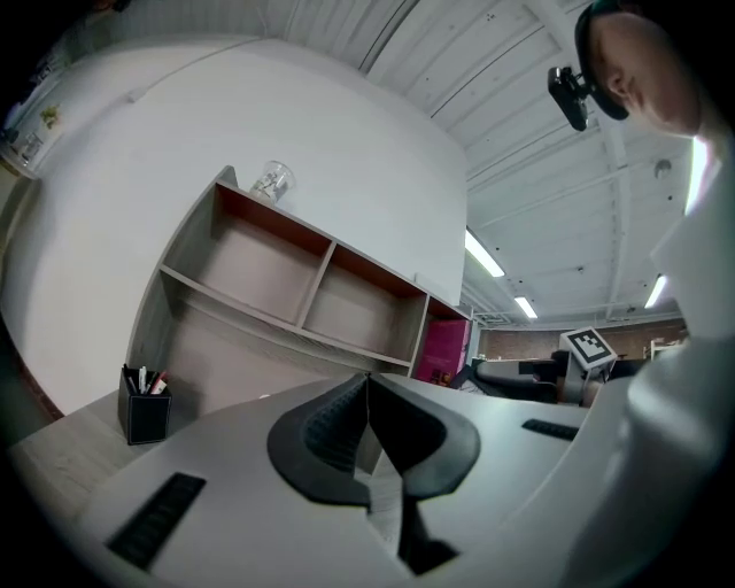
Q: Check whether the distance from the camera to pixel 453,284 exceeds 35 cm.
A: Yep.
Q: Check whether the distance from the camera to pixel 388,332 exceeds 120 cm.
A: Nope.
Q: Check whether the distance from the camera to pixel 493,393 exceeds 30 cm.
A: Nope.
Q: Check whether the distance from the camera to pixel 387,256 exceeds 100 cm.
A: Nope.
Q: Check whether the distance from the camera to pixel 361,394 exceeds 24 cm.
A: Nope.
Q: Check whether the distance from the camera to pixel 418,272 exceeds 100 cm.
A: Nope.
